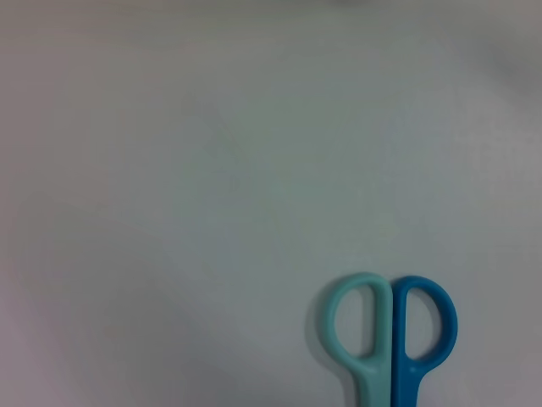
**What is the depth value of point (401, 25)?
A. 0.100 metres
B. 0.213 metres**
B

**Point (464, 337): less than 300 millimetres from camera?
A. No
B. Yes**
B

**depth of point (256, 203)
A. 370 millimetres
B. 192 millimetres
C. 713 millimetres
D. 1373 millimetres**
B

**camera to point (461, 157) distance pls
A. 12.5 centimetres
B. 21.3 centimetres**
B

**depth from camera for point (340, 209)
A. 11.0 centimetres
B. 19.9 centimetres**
B

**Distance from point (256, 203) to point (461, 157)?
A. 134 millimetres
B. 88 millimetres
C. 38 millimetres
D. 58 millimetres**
B

